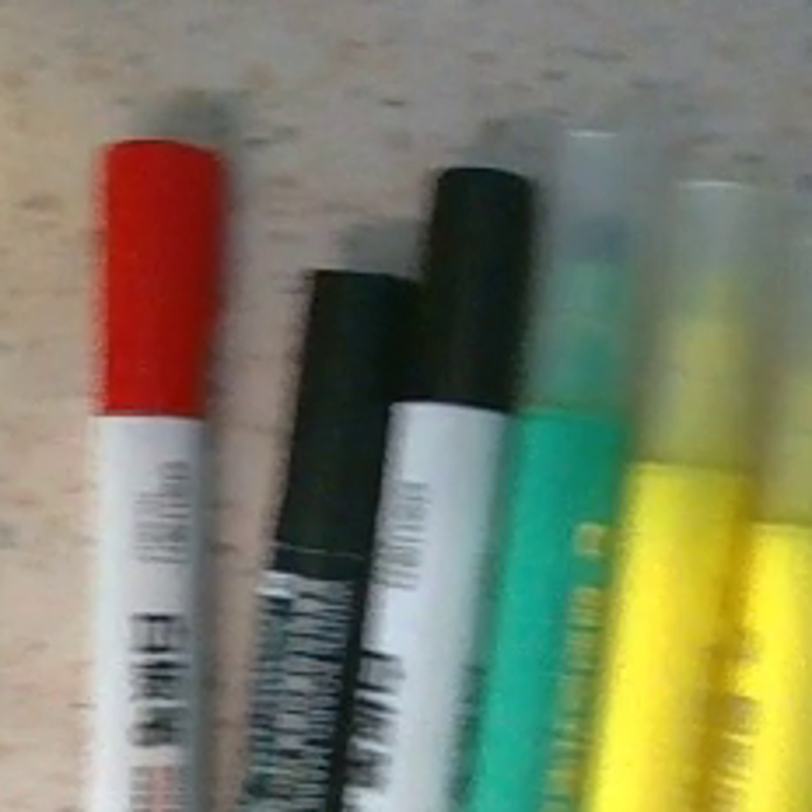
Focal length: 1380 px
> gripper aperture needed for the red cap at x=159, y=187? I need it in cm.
1.6
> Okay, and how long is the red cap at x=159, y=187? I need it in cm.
3.8
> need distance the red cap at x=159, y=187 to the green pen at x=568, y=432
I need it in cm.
6.7
